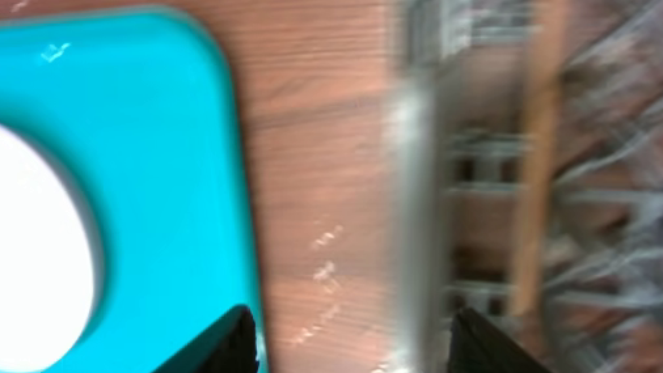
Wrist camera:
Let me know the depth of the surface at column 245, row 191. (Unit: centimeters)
About 26.2 cm.

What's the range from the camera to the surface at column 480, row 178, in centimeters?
The camera is 21.4 cm from the surface at column 480, row 178.

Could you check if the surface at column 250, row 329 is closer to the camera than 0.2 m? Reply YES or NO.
YES

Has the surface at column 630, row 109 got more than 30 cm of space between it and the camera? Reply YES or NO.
NO

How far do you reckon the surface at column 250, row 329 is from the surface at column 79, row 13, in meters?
It's about 0.266 m.

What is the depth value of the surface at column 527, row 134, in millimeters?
201 mm.

